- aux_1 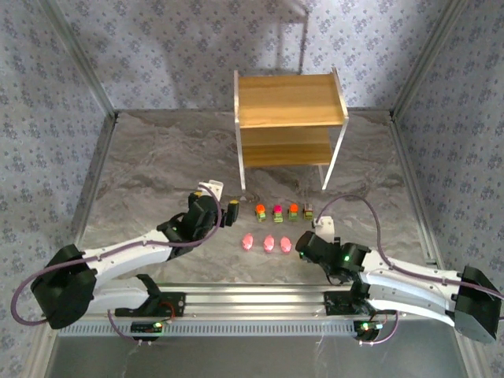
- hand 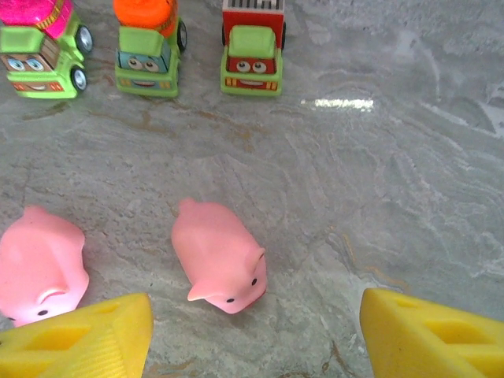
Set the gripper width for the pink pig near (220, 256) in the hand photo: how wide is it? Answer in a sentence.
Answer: The span of the pink pig near (220, 256) in the hand photo from edge to edge is 1.2 inches.
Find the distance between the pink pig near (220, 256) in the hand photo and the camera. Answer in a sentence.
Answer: The range from the camera to the pink pig near (220, 256) in the hand photo is 4.6 inches.
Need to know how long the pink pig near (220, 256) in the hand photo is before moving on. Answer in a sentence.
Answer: The physical length of the pink pig near (220, 256) in the hand photo comes to roughly 1.8 inches.
